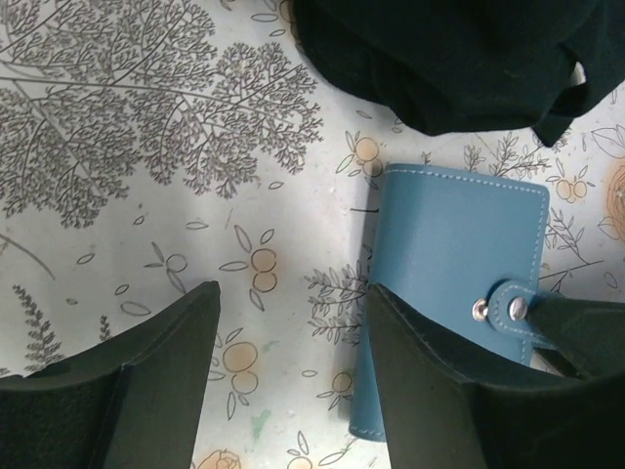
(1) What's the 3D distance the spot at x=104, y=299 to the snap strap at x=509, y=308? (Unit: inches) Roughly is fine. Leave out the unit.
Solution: 6
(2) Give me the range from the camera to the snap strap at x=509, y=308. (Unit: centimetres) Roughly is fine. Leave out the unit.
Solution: 17
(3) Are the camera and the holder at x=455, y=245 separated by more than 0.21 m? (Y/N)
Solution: N
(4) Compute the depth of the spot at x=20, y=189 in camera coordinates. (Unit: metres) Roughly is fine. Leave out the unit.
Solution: 0.13
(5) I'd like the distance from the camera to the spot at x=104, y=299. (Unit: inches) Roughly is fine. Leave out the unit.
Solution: 5
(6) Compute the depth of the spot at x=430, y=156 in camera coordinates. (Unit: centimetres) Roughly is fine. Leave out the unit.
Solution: 18
